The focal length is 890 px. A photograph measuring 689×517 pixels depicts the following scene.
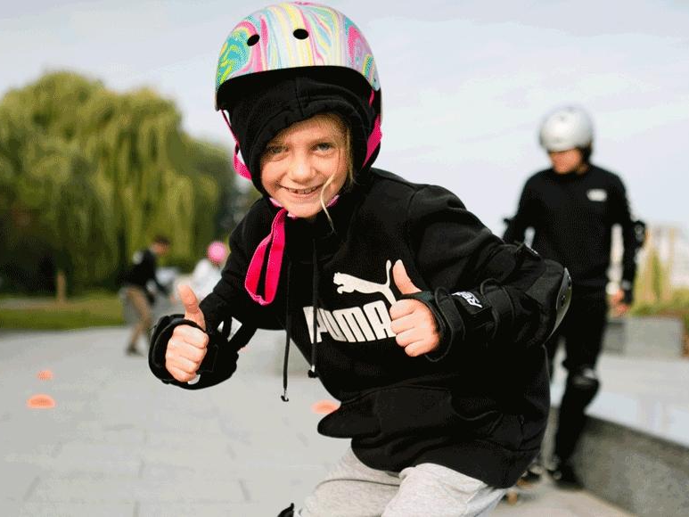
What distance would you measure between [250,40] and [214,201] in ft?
98.7

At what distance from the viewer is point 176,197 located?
27.3 meters

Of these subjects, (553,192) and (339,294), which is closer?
(339,294)

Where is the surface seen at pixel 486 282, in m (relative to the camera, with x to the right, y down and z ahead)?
(0.31, 0.05, 1.96)

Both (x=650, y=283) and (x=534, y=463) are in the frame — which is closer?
(x=534, y=463)

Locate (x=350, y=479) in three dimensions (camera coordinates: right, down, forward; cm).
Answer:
(2, 55, 220)

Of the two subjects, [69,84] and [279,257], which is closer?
[279,257]

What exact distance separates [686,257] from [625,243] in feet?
78.8

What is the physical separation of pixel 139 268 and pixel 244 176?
10.4 m

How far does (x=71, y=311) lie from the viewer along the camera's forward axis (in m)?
24.3

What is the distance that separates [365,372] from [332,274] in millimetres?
255

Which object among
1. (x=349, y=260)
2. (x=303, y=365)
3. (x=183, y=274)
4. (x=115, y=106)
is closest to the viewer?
(x=349, y=260)

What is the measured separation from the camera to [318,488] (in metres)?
2.24

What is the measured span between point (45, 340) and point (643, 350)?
9792mm

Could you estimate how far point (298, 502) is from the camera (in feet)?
14.1

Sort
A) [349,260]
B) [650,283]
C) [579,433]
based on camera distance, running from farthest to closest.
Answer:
[650,283]
[579,433]
[349,260]

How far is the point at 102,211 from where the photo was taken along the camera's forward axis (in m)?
19.1

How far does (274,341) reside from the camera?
14.1 meters

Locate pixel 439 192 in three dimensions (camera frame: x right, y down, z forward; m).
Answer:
(0.23, -0.16, 2.11)

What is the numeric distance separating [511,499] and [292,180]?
8.87ft

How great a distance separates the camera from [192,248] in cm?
3082

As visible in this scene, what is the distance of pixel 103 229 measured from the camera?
62.8ft

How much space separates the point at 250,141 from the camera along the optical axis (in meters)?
2.04
